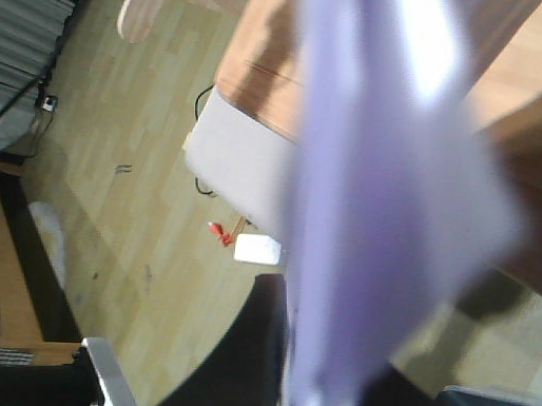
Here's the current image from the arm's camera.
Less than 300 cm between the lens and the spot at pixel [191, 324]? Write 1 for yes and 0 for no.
1
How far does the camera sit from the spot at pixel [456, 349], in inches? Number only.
42.0
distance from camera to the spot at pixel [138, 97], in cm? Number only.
257.3
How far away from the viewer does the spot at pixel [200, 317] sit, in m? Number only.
1.738
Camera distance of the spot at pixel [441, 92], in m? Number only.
0.156
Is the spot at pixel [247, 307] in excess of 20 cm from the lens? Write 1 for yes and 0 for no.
0
